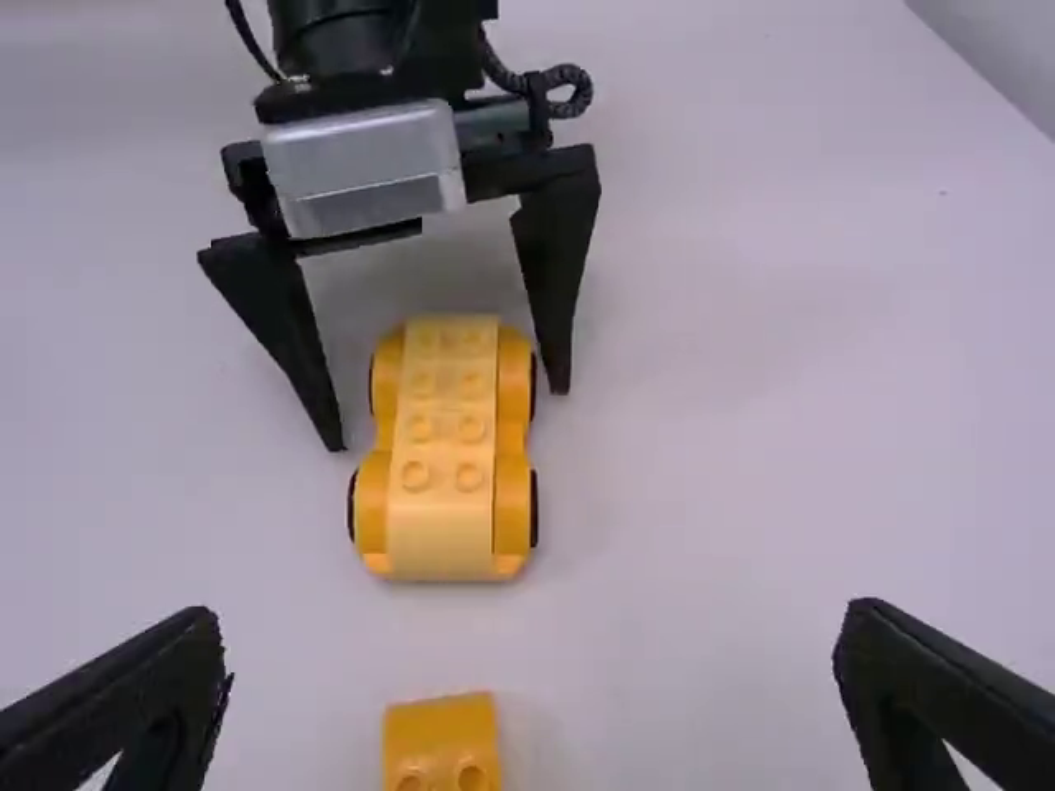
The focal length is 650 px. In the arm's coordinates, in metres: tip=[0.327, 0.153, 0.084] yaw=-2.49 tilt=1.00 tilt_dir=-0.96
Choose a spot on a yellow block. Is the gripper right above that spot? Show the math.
Yellow block: pixel (440, 744)
Where the gripper would land: (510, 718)
Gap right in the picture ≈ -0.020 m
Gap up in the picture ≈ -0.008 m
Picture right, in the arm's axes = (cos(yaw), sin(yaw)) = (cos(-2.49), sin(-2.49)) = (-0.795, -0.606)
Picture up, in the arm's axes = (-sin(yaw), cos(yaw)) = (0.606, -0.795)
Move = gap right × picture right + gap up × picture up = -0.020 × (-0.795, -0.606) + (-0.008) × (0.606, -0.795) = (0.011, 0.018) m
Target = tip + move = (0.327, 0.153) + (0.011, 0.018) = (0.338, 0.171) m
Distance to move = √(0.011² + 0.018²) = 0.021 m
Lined up (within 0.02 m)? 0.021 ≥ 0.02, so no
